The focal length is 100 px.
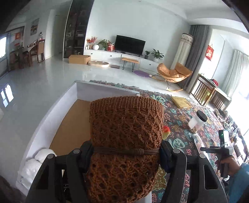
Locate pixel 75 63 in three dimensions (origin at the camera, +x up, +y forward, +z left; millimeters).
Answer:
(1247, 2264, 1467)

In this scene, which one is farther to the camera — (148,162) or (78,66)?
(78,66)

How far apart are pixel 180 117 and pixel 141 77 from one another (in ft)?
6.358

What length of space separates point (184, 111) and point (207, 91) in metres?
2.076

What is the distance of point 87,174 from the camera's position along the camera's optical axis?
69mm

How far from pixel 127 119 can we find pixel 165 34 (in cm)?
323.5

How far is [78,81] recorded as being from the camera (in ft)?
1.293

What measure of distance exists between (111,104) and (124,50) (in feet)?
9.587

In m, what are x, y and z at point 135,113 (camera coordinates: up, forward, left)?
(-0.005, 0.084, -0.008)

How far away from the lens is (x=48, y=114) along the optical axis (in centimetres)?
23.3

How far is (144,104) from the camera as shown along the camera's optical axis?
0.086 meters

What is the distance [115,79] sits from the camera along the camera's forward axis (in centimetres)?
192.0

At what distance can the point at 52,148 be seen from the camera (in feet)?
0.767

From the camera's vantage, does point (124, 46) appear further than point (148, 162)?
Yes

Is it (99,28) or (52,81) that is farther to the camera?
(99,28)

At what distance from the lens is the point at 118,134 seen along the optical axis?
8.0 centimetres

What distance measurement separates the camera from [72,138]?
293 mm
